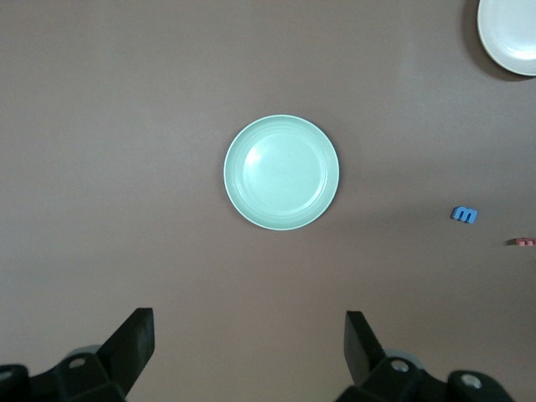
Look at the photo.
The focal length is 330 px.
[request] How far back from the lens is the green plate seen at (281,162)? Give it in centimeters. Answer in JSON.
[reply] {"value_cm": 57.9}
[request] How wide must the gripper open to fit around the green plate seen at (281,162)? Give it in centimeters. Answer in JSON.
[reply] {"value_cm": 19.9}
